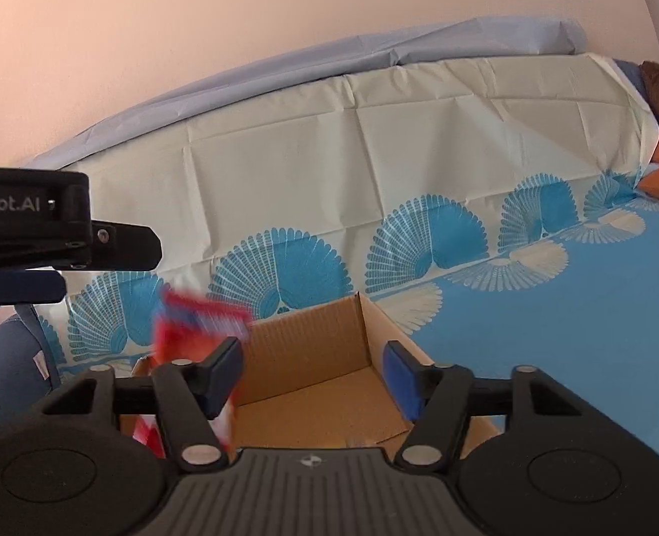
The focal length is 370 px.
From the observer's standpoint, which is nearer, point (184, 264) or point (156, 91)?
point (184, 264)

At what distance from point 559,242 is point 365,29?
2.195ft

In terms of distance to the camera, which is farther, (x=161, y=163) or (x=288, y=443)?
(x=161, y=163)

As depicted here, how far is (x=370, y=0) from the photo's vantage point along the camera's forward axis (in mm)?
760

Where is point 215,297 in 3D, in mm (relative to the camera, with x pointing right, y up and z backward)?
(-202, -54, -643)

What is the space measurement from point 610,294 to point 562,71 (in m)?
0.654

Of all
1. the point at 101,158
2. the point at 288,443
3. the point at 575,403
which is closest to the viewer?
the point at 575,403

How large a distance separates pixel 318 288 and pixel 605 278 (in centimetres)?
52.5

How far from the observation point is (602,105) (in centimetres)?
77.1

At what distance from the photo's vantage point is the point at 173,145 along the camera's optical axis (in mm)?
622

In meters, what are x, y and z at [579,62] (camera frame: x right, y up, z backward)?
(0.727, 0.576, -0.770)

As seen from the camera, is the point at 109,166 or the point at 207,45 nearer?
the point at 109,166

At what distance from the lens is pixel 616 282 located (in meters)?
0.493

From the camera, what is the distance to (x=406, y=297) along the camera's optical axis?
2.181ft

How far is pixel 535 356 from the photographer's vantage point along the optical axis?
41.9cm

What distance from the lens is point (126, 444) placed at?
0.054 m

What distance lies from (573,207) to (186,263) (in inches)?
34.16

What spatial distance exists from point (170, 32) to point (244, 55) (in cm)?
19.7

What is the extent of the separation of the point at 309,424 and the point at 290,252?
345 mm

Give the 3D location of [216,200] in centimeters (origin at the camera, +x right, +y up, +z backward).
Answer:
(-20.1, 12.0, -63.8)

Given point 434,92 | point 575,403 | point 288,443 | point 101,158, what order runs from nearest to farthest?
point 575,403 < point 288,443 < point 101,158 < point 434,92

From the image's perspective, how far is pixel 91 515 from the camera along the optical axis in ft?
0.119

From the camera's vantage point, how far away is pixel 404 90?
68.5 cm
